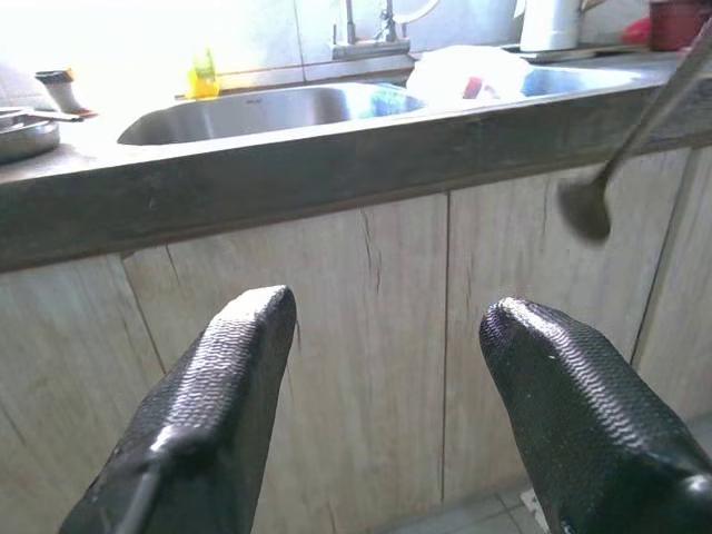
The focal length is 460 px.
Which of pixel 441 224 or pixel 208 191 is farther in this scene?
pixel 441 224

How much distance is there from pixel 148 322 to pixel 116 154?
0.628 ft

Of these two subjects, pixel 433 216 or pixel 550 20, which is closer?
pixel 433 216

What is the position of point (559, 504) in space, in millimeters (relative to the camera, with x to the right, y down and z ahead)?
(31, 37, 70)

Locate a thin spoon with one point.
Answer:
[624, 155]

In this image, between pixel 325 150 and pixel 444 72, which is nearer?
pixel 325 150

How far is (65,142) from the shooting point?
566 millimetres

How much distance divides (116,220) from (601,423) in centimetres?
48.5

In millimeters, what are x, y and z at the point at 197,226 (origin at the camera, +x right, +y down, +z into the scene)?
(-173, -42, 482)

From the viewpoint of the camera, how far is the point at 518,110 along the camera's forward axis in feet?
1.718

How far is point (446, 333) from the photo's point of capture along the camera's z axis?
2.201 feet

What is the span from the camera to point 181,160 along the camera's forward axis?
44.4 centimetres

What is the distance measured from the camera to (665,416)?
0.060 meters

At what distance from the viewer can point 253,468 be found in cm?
6.9

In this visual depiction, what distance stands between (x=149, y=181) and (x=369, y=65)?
0.717 meters

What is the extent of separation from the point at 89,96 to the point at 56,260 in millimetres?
471

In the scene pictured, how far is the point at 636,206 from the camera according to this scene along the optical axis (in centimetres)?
66.6

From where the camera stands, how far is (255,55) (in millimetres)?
937
